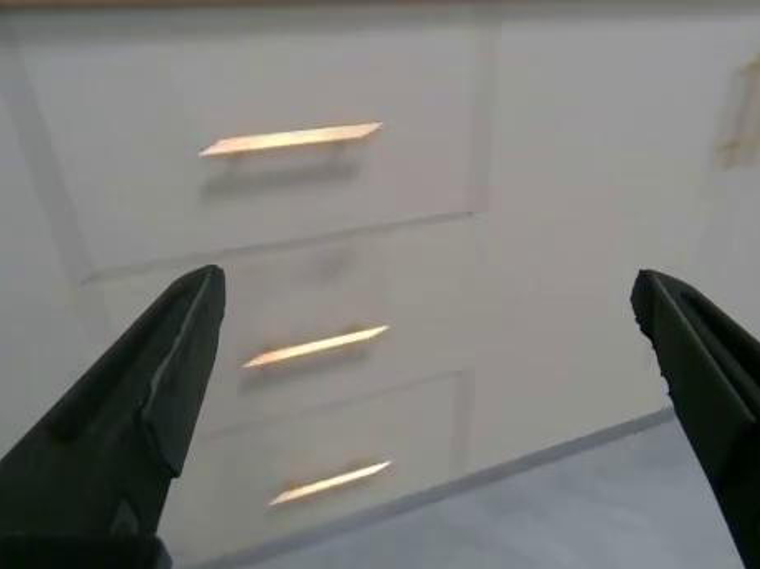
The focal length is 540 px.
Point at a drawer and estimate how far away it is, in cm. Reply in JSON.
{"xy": [158, 81], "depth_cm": 42.8}
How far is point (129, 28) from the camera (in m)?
0.40
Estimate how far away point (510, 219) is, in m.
0.64
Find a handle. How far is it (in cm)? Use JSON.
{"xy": [235, 146], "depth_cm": 47.3}
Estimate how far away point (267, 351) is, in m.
0.60
